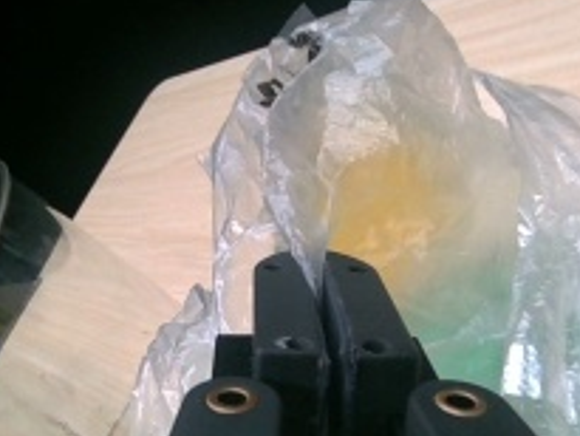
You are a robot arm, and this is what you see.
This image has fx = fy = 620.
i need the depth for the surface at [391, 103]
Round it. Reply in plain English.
Estimated at 14 cm.
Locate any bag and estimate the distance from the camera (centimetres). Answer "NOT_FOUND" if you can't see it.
[442, 199], 15 cm
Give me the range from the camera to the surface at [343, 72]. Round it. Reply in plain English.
Roughly 14 cm.
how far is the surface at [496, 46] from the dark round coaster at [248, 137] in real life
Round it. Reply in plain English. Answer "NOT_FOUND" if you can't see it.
NOT_FOUND
